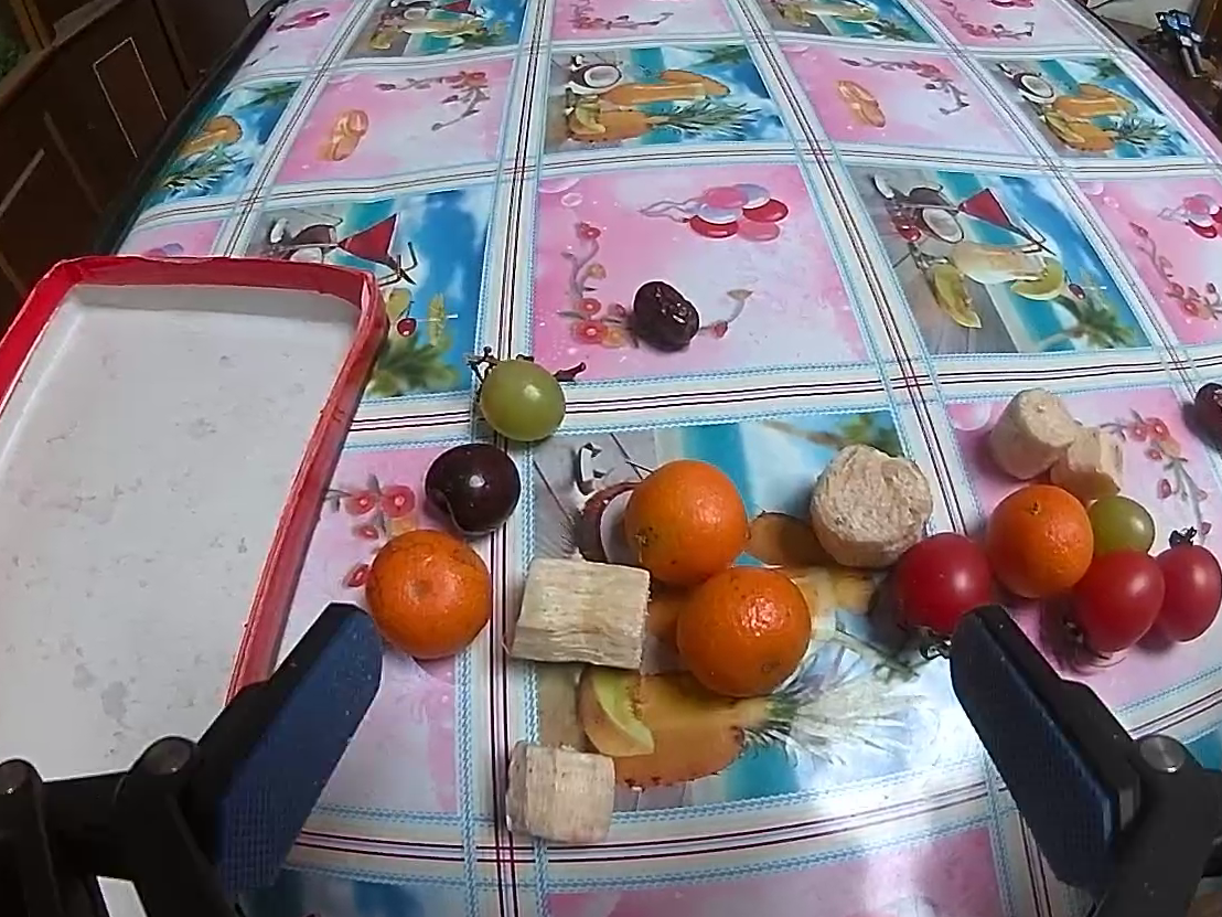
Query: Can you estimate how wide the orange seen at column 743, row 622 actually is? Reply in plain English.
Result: Approximately 1.3 inches.
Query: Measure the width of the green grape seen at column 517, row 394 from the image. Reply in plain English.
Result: I'd say 1.1 inches.
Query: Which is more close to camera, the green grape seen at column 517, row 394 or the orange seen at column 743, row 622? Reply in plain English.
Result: The orange is nearer the lens.
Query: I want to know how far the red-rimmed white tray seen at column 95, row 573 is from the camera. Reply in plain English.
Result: It's 7.0 inches away.
